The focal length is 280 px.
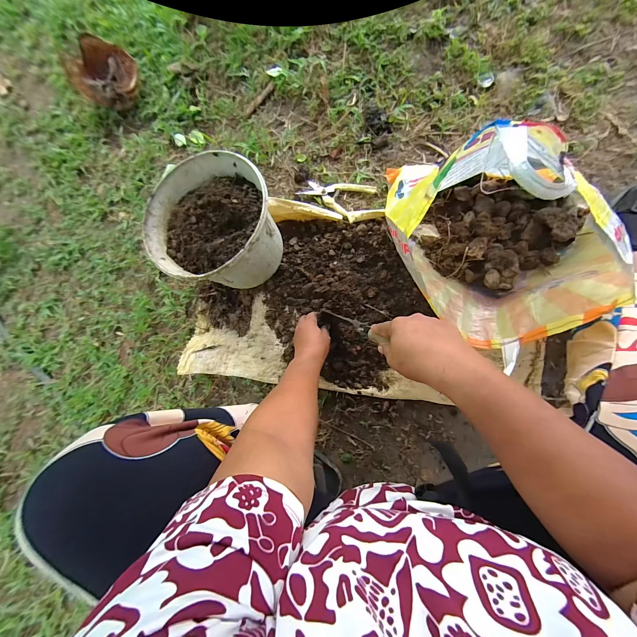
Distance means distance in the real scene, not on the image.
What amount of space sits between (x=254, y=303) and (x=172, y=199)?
25.4 centimetres

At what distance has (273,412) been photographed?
32.7 centimetres

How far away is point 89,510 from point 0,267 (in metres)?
0.873

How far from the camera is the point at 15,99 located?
815mm

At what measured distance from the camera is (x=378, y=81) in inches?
26.56

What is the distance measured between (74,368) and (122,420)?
0.535m

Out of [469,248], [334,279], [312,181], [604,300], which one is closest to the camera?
[604,300]

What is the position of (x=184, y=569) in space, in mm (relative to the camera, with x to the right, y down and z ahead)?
(-72, 135, 151)

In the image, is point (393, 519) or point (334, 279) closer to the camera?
point (393, 519)

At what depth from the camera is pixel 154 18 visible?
2.531 ft

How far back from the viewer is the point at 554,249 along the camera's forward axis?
1.796 feet

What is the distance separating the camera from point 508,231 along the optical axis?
553mm

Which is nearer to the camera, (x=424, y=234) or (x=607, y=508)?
(x=607, y=508)

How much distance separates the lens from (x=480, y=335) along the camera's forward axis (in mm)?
488

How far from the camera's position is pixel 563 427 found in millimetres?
225

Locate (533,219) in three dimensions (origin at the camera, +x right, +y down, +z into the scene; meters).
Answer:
(0.417, -0.191, 0.545)

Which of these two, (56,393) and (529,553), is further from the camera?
(56,393)

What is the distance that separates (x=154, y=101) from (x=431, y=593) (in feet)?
3.504

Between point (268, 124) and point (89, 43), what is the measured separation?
0.469m

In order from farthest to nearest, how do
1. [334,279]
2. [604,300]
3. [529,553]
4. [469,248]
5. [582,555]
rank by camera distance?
[334,279] > [469,248] > [604,300] > [582,555] > [529,553]

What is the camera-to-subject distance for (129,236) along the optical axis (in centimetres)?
70.8

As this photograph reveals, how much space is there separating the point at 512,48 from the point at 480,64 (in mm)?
84

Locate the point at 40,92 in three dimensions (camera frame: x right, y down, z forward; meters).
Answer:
(-0.806, -0.654, 0.814)
